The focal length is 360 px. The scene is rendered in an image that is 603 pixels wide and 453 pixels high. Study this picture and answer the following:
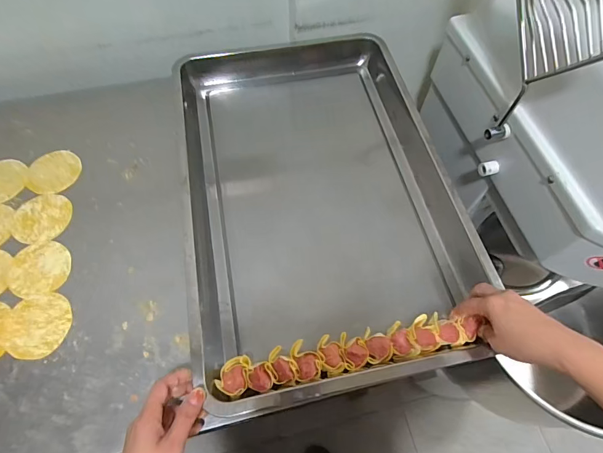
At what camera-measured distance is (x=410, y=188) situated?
57.8 cm

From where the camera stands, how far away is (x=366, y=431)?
1.111 m

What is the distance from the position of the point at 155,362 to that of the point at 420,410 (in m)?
0.963

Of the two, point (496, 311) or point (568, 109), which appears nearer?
point (496, 311)

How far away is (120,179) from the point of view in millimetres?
572

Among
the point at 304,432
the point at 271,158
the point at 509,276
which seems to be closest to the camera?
the point at 271,158

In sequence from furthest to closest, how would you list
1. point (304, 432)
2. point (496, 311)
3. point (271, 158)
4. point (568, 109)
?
point (304, 432)
point (271, 158)
point (568, 109)
point (496, 311)

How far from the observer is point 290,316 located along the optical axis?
1.616 ft

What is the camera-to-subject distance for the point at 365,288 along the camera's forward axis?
0.519 m

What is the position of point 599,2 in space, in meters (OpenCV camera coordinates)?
(0.318, -0.240, 0.387)

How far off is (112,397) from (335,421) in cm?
85.2

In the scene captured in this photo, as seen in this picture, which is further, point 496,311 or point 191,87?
point 191,87

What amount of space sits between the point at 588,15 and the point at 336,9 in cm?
40.9

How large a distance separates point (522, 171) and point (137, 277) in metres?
0.602

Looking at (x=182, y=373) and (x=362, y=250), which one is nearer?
(x=182, y=373)

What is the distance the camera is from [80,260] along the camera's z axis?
508 mm

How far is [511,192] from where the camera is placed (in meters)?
0.603

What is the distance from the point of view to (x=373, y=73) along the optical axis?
0.685 meters

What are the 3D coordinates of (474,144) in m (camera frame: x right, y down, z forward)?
(0.315, -0.148, 0.659)

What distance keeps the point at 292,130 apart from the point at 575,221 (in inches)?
17.47

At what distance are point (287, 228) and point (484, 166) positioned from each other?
35.7cm

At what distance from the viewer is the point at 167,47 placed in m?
0.674

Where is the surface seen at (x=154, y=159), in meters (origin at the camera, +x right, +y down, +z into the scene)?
(-0.241, -0.110, 0.591)
